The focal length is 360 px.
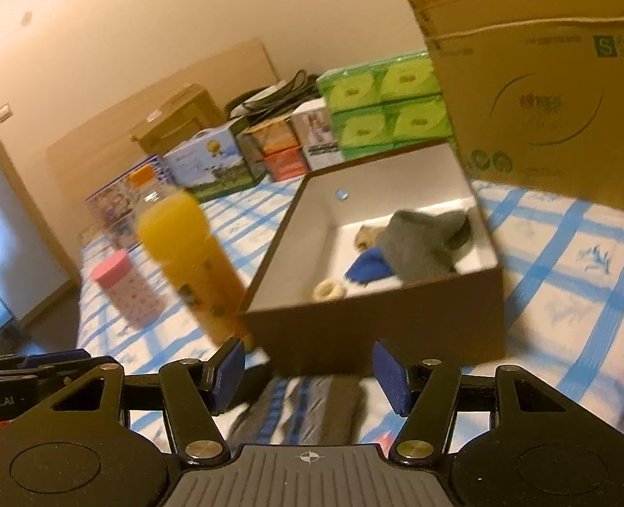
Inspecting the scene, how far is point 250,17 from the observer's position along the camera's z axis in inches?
68.43

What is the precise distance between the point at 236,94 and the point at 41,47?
3.858ft

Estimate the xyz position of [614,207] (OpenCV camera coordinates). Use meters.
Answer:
(0.439, -0.068, 0.383)

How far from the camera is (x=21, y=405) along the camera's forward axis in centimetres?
12.2

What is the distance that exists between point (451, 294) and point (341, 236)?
0.362 m

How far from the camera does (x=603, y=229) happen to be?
367mm

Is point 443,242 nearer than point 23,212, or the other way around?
point 443,242

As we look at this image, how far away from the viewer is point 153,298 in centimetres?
63.8

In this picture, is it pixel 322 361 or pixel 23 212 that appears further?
pixel 23 212

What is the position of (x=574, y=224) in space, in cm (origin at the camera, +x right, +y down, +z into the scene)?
(36.2, -4.1, 40.2)

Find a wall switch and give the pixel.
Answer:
(3, 112)

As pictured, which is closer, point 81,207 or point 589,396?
point 589,396

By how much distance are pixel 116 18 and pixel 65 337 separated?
79.68 inches

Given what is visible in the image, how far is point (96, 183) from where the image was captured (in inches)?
61.62

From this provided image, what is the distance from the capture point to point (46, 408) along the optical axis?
0.204 ft

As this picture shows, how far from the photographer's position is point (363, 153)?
2.455 feet

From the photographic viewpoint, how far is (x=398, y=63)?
58.9 centimetres

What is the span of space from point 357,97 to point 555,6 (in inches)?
17.45
